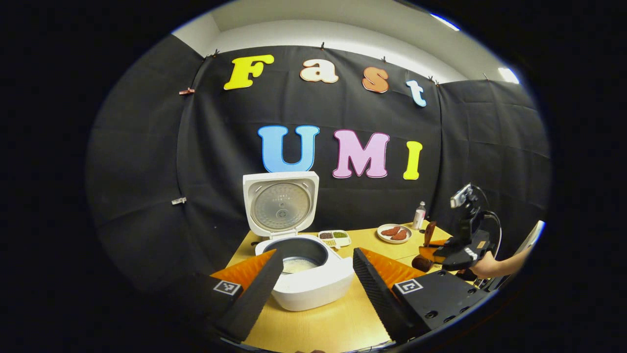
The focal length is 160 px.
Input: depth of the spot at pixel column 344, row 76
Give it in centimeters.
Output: I'd estimate 75.7 centimetres.
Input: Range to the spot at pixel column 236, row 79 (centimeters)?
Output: Maybe 66.2 centimetres.
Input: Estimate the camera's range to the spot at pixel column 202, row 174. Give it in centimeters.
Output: 73.1 centimetres.
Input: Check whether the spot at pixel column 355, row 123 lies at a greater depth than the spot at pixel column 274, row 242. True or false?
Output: true
